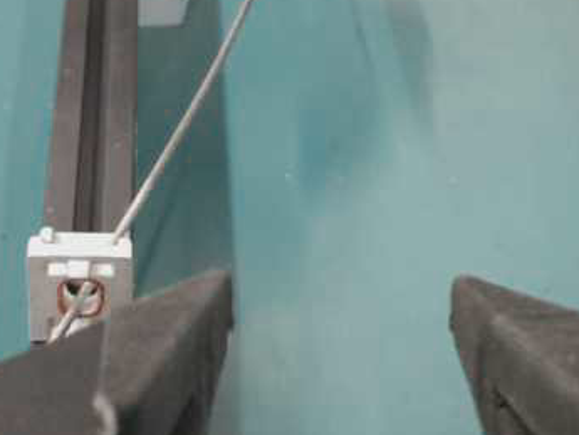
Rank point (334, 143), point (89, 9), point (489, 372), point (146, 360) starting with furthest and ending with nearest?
1. point (334, 143)
2. point (89, 9)
3. point (489, 372)
4. point (146, 360)

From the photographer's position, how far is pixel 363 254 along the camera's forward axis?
0.978 ft

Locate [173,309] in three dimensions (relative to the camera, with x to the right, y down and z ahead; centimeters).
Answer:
(-1.3, 1.0, 12.4)

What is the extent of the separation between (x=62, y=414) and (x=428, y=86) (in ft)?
0.909

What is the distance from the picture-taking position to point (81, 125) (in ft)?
0.867

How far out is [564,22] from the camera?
0.388 m

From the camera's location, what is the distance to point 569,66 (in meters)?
0.371

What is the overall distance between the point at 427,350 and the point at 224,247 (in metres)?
0.060

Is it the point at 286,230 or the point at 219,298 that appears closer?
the point at 219,298

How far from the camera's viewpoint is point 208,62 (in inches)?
13.53

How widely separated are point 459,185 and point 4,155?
13.0 centimetres

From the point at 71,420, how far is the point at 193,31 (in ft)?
0.913

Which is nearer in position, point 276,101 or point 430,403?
point 430,403

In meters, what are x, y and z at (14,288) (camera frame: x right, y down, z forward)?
(-0.069, 0.018, 0.273)

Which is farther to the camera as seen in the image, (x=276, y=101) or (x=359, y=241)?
(x=276, y=101)

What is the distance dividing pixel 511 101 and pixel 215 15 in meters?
0.100

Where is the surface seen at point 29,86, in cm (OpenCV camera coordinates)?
(-7.6, -3.8, 32.4)

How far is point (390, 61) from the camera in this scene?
0.358 metres

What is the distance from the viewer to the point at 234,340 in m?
0.272

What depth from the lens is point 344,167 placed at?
0.321 meters

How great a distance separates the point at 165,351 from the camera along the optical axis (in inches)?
4.21

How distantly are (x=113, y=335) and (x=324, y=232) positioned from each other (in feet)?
0.627

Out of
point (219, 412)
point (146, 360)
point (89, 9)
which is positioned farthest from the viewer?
point (89, 9)
